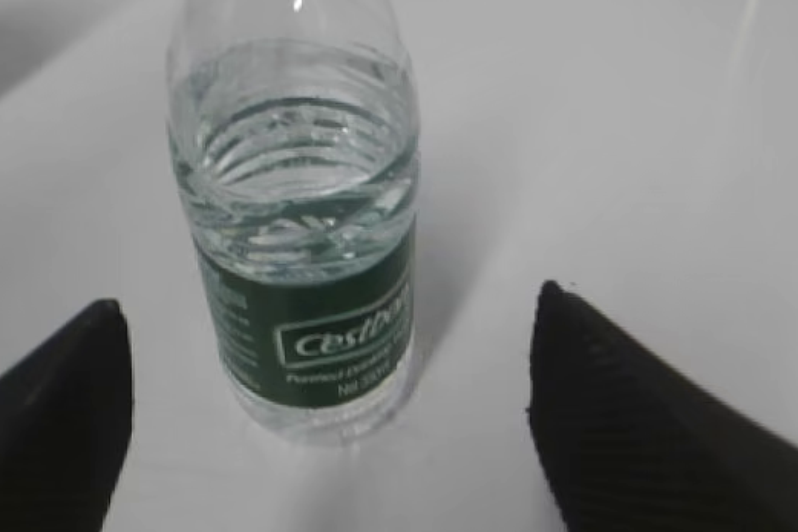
Query: Is the bottle near column 307, row 210 less than 10 centimetres from the gripper's fingertips?
Result: yes
